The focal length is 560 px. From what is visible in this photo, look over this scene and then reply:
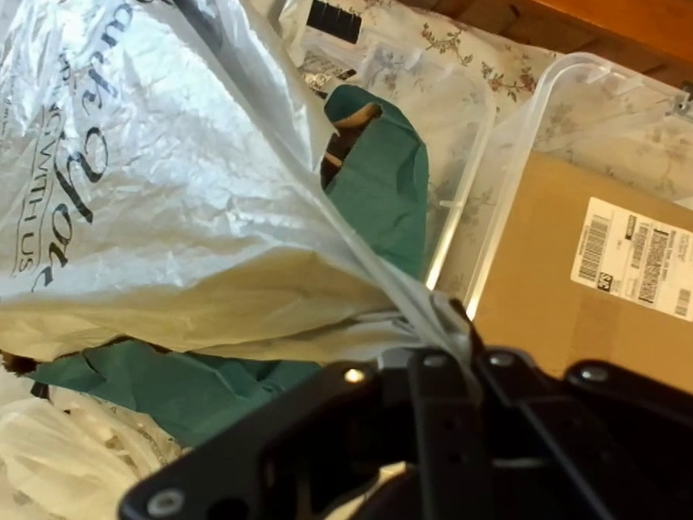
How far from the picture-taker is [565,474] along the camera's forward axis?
0.086 metres

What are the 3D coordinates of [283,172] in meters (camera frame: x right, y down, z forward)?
(-0.019, -0.026, 0.167)

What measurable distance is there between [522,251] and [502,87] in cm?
23.9

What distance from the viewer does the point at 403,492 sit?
0.090m

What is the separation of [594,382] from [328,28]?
65.5 centimetres

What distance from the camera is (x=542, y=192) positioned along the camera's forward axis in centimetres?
64.8

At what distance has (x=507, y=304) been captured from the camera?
0.621 metres

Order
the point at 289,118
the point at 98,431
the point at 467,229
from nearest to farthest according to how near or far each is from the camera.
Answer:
the point at 289,118
the point at 98,431
the point at 467,229

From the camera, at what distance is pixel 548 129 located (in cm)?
66.5

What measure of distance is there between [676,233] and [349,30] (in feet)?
1.516

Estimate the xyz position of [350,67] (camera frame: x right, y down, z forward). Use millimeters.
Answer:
(5, -238, 702)

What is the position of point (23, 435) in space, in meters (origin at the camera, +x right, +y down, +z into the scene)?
(-0.257, 0.140, 0.444)

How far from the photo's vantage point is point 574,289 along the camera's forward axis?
641mm

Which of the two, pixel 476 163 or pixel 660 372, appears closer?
pixel 476 163

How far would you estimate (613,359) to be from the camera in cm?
63.8

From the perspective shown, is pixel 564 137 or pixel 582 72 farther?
pixel 564 137

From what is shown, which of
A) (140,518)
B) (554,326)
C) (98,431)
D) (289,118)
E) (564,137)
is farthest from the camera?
(564,137)

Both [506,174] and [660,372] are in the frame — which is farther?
[660,372]

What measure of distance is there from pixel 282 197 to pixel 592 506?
11.4cm

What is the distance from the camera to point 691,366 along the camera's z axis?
65.9 cm

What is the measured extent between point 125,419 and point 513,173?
0.396 meters

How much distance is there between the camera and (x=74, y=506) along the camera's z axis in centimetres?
47.9

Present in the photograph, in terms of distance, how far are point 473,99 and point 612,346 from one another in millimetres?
344
